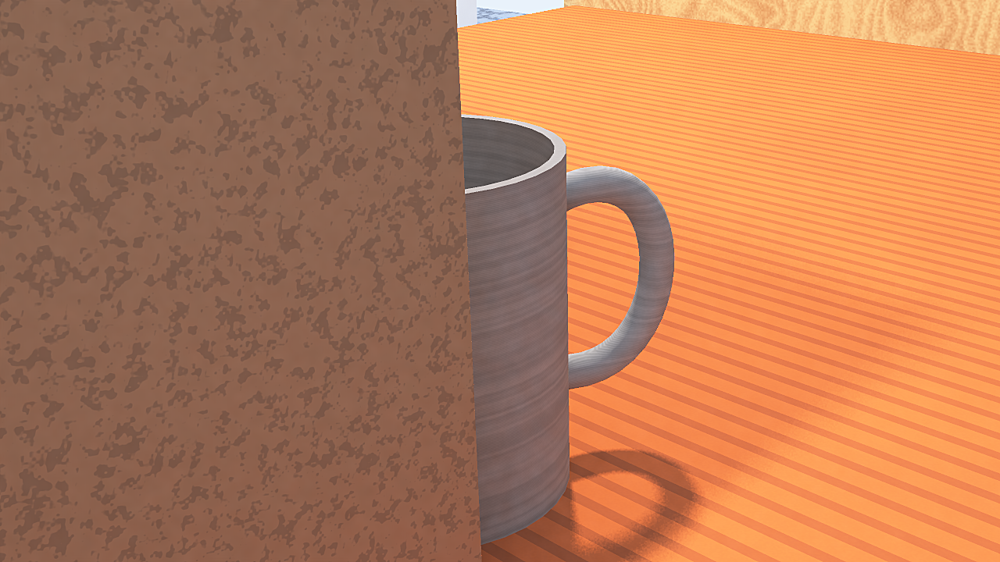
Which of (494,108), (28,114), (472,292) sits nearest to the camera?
(28,114)

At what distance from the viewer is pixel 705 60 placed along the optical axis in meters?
0.835

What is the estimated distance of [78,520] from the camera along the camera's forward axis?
0.175 m

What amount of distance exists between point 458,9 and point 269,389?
3.452ft

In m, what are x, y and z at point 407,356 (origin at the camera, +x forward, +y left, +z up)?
(0.208, 0.017, -0.014)

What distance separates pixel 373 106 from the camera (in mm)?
189

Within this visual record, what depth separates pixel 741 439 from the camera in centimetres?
33.5

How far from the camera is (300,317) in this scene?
19.1 centimetres

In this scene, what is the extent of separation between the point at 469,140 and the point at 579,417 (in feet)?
0.301

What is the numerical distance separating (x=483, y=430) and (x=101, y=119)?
142 millimetres

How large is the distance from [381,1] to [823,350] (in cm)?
25.0

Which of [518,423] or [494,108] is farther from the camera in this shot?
[494,108]

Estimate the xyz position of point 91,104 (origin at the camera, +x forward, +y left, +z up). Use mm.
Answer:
(159, 57, 24)

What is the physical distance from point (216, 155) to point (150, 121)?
12mm

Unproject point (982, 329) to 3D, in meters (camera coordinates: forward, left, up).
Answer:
(0.398, -0.167, -0.017)

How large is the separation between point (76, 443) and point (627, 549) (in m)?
0.155

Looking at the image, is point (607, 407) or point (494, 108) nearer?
point (607, 407)

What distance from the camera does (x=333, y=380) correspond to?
19.9cm

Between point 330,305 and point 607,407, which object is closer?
point 330,305

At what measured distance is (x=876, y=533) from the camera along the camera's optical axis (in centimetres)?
29.0

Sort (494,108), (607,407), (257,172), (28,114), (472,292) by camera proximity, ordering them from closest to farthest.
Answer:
(28,114) → (257,172) → (472,292) → (607,407) → (494,108)

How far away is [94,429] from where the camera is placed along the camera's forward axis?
173 mm

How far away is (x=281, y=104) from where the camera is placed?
0.178 metres
